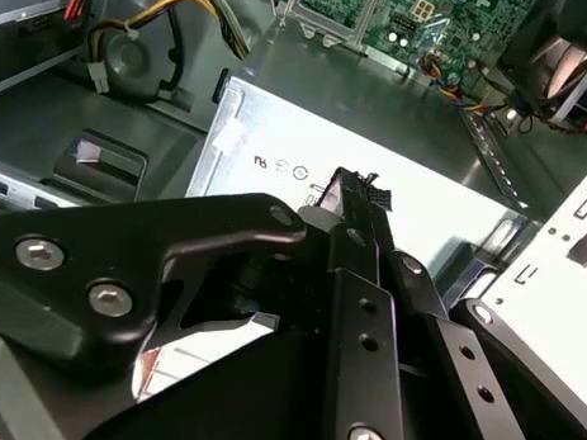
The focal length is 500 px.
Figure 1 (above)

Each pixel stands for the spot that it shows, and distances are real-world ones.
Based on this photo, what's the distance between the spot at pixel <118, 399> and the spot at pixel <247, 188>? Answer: 15.3 centimetres.
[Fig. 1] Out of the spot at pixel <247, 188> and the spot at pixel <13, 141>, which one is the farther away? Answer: The spot at pixel <13, 141>.
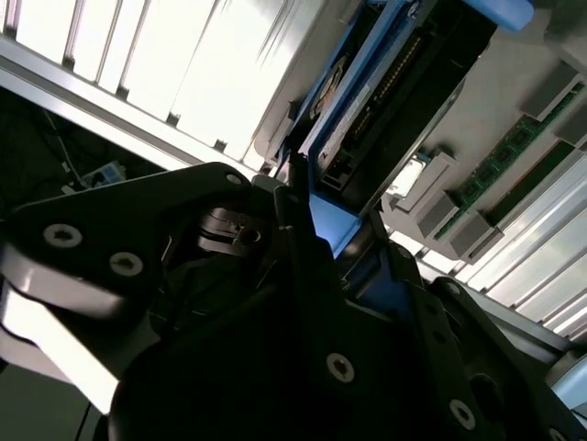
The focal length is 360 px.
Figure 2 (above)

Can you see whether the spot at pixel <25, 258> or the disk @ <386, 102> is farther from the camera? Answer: The disk @ <386, 102>.
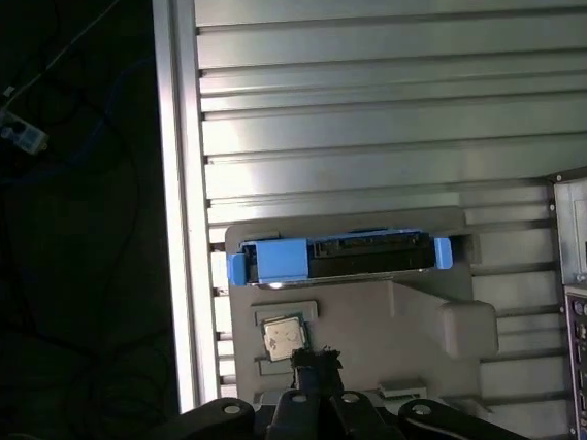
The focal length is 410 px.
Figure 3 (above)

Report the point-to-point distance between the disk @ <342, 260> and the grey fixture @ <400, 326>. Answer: 17.9 centimetres.
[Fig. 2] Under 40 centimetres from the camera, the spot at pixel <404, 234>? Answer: Yes.
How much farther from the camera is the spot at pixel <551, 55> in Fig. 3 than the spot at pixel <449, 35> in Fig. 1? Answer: 7.8 centimetres.
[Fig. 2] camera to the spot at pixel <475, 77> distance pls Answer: 24.3 centimetres.
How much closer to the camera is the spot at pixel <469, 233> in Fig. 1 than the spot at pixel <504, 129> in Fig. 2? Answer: 4.2 centimetres.
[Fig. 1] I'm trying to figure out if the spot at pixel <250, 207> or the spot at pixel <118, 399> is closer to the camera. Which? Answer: The spot at pixel <118, 399>.
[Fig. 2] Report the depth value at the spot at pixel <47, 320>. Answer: 6.5 centimetres.
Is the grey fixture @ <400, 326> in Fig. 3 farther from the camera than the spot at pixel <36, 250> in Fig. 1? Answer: Yes.
